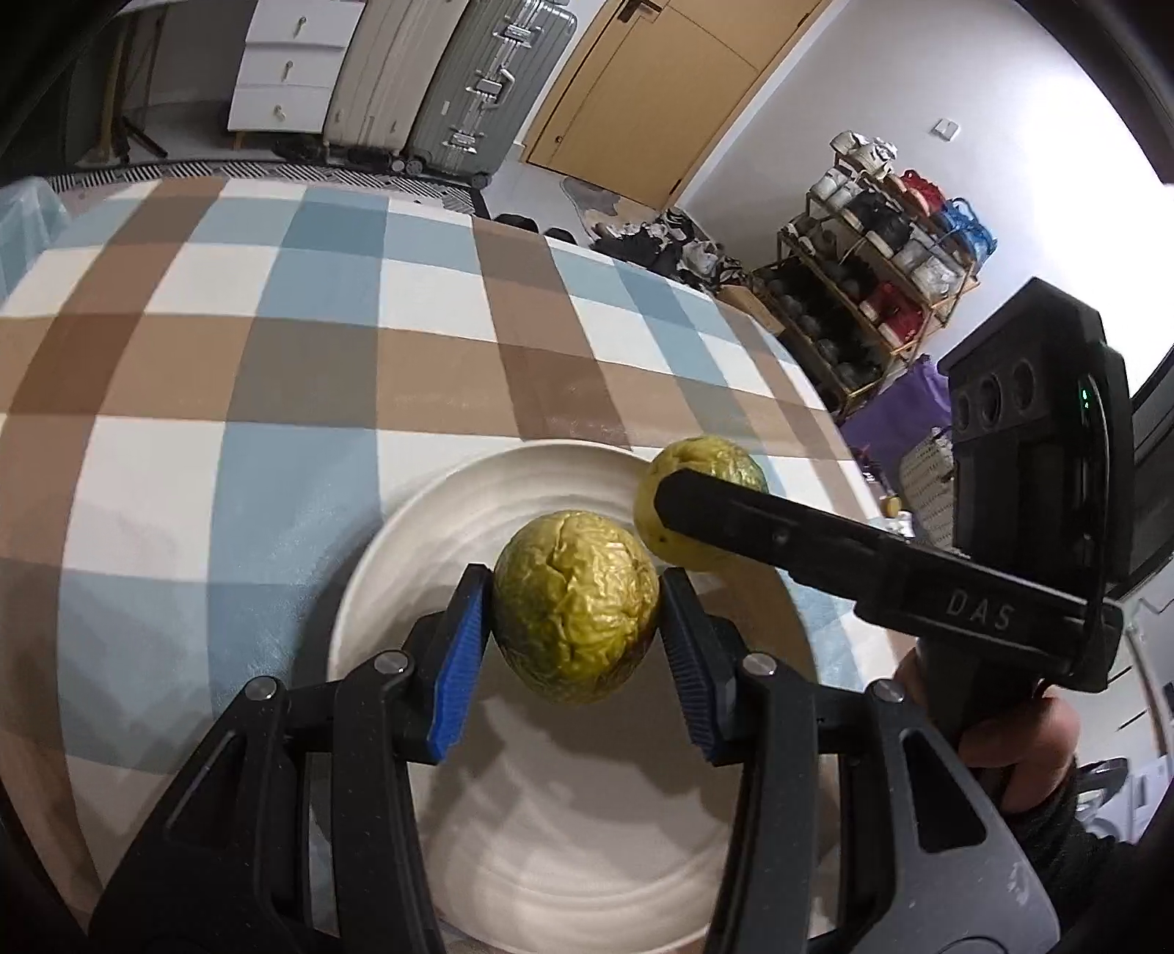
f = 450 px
Quick check: the wrinkled yellow-green fruit near x=577, y=588 wider than 2cm?
yes

What distance separates the white plate near x=577, y=829 from the wrinkled yellow-green fruit near x=577, y=588? Tell me briefly.
Roughly 8.6cm.

What's the distance from my viewpoint to the white plate? Tell me briefly.
The depth is 10.4cm.

